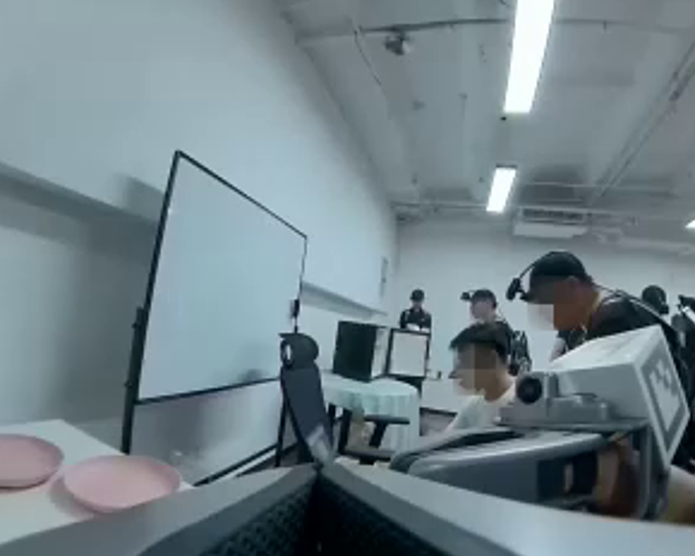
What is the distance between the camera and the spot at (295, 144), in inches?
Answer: The camera is 94.6 inches from the spot at (295, 144).
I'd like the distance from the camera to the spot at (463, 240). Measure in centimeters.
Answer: Maybe 548.3 centimeters.
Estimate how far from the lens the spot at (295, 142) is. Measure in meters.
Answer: Somewhere near 2.400 meters.
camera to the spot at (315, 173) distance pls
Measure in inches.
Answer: Its depth is about 107.6 inches.
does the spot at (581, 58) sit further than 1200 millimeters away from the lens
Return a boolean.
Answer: True
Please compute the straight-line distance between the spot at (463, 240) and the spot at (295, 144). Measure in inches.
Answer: ~148.2 inches
